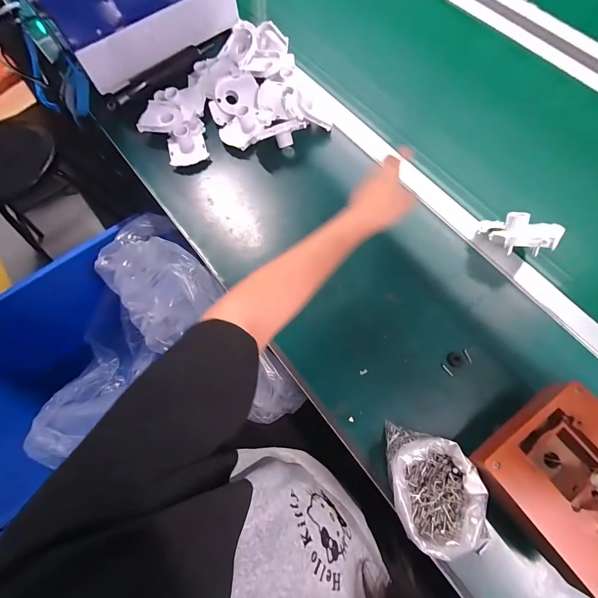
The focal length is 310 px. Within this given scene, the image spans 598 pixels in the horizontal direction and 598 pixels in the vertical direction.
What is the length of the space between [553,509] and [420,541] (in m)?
0.137

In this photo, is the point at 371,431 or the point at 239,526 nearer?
the point at 239,526

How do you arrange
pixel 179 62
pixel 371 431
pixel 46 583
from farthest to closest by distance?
pixel 179 62 > pixel 371 431 > pixel 46 583

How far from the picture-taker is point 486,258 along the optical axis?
1.664 feet

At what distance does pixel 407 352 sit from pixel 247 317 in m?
0.243

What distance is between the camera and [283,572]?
0.214m

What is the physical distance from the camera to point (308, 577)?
0.757 feet

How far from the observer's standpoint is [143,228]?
0.660 metres

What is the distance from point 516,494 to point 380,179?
1.249 feet

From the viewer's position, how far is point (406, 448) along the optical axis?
353 mm

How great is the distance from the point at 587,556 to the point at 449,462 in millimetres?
137

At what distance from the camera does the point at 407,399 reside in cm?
41.5

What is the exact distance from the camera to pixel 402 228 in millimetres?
500

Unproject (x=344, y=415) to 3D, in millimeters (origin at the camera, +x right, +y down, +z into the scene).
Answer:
(62, 156, 409)

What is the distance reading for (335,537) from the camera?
271 mm

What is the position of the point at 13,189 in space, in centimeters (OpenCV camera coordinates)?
(-91.1, -34.8, 104.4)

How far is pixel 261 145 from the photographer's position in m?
0.591

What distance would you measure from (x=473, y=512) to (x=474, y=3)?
1011 millimetres

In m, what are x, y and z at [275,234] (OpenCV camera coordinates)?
(-0.040, -0.115, 0.572)

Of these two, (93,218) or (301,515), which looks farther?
(93,218)

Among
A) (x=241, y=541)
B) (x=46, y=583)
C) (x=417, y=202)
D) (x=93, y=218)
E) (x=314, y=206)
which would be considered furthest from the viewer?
(x=93, y=218)

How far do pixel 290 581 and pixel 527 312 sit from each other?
0.460 meters

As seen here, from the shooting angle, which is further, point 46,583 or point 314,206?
point 314,206
